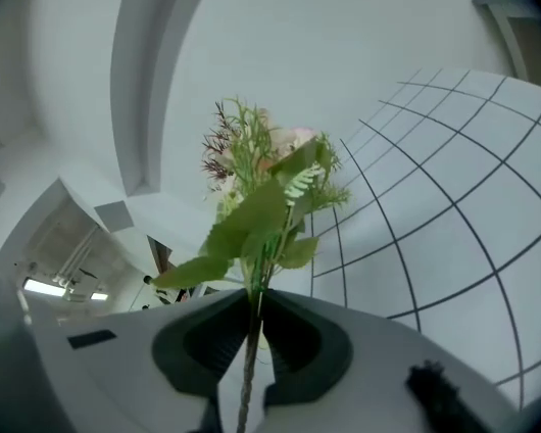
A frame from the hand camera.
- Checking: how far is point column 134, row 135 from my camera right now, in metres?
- 0.54 metres
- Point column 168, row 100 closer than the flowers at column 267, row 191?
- no
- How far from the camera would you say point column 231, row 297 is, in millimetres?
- 91 millimetres
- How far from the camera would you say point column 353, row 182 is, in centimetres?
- 24 centimetres
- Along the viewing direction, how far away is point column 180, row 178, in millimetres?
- 752 millimetres
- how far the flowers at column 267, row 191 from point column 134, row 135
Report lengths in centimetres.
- 88 centimetres
